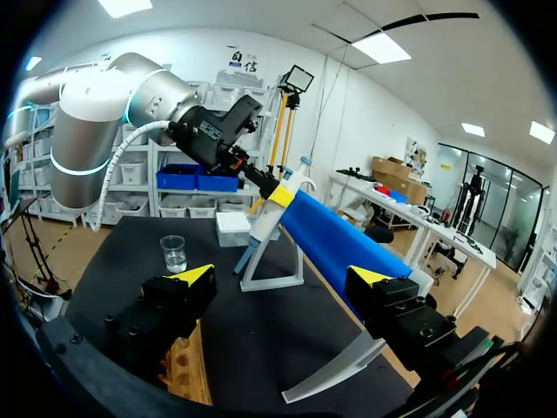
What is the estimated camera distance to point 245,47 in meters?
1.711

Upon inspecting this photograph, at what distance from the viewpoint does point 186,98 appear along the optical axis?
18.3 centimetres

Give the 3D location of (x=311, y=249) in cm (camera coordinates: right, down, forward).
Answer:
(3.8, 6.1, 23.6)

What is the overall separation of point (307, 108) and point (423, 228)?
208.5 cm

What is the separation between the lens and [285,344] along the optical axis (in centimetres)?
27.9

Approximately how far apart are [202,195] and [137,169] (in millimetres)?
877

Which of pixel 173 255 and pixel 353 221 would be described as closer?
pixel 173 255

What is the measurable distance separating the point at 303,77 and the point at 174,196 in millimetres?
1914

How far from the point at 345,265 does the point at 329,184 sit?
2.796 meters

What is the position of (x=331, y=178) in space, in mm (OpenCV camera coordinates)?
(674, -351, 2456)

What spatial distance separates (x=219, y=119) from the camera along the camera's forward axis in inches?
8.01

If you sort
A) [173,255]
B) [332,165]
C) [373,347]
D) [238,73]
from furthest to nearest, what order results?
1. [332,165]
2. [238,73]
3. [173,255]
4. [373,347]

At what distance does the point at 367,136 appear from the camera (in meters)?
2.844

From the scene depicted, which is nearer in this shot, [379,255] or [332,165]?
[379,255]

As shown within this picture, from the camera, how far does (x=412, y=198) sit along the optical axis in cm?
256.9

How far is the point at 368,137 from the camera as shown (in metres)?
2.864

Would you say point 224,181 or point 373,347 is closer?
point 373,347

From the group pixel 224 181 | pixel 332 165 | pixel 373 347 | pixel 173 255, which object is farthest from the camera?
pixel 332 165

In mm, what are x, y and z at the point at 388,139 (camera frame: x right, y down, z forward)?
(2105, -1261, 3039)

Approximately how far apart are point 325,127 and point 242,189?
158.2cm

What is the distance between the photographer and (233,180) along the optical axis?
1739mm

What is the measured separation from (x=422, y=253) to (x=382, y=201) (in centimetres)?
150.6

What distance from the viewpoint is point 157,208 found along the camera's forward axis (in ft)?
5.331
